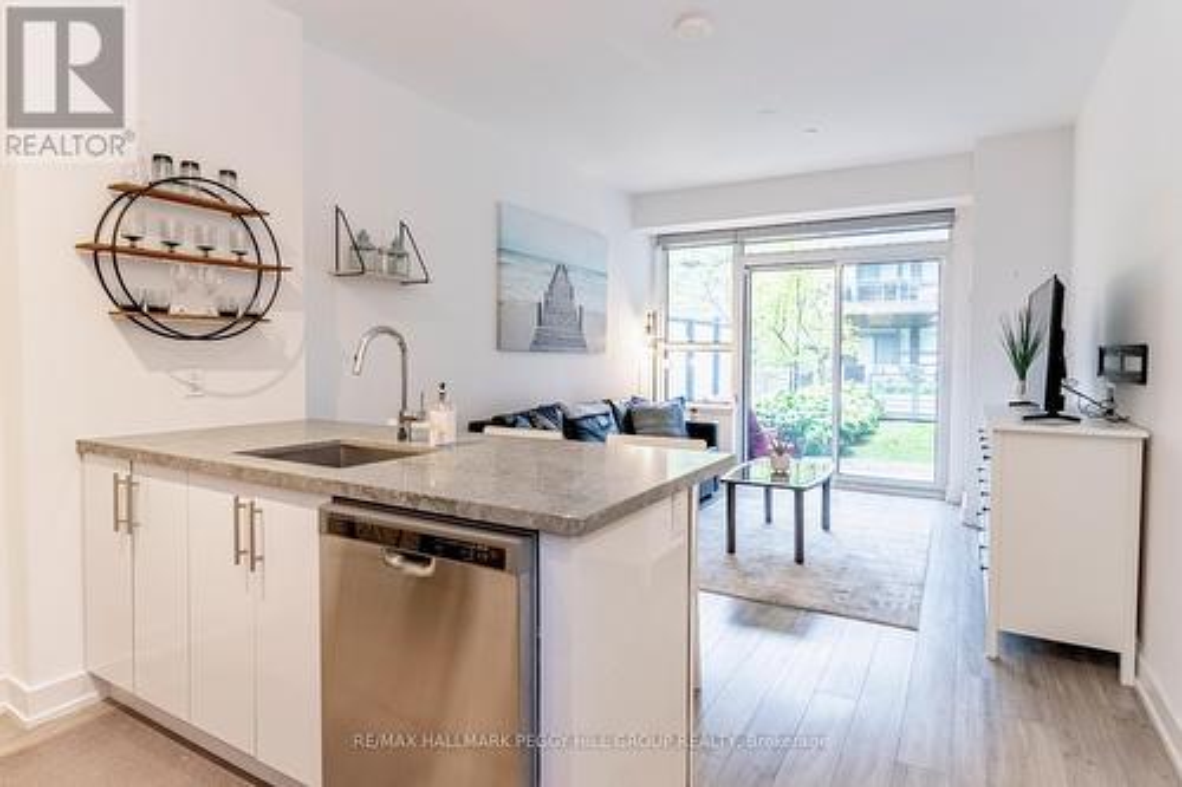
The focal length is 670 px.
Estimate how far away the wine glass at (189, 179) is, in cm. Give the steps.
Opposite edges: (189, 159), (189, 195)
True span ≈ 13.3 cm
Span in pixels = 195 - 159 = 36 px
Depth = focal length × true span / span in pixels = 670 × 13.3 / 36 = 247.5 cm
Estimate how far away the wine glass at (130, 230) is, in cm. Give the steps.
Opposite edges: (132, 209), (132, 246)
True span ≈ 13.1 cm
Span in pixels = 246 - 209 = 37 px
Depth = focal length × true span / span in pixels = 670 × 13.1 / 37 = 237.2 cm
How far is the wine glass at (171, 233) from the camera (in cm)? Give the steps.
Opposite edges: (171, 218), (171, 252)
True span ≈ 12.6 cm
Span in pixels = 252 - 218 = 34 px
Depth = focal length × true span / span in pixels = 670 × 12.6 / 34 = 248.3 cm
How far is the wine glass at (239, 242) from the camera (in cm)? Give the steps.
Opposite edges: (239, 227), (240, 261)
True span ≈ 13.9 cm
Span in pixels = √((240 - 239)² + (261 - 227)²) = 34 px
Depth = focal length × true span / span in pixels = 670 × 13.9 / 34 = 273.9 cm
